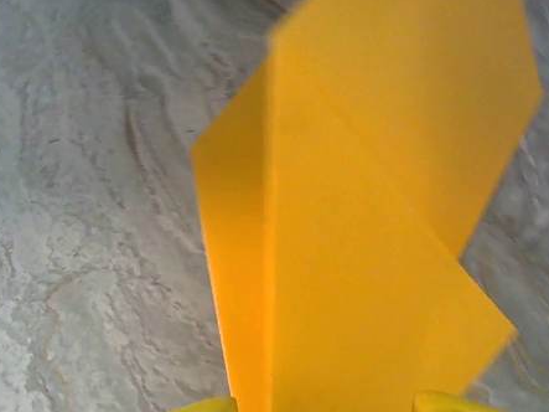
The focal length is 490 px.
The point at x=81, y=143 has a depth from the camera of 171 millimeters.
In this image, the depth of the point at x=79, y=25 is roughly 187 millimeters.
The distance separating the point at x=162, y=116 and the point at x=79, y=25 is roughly 47 millimeters.
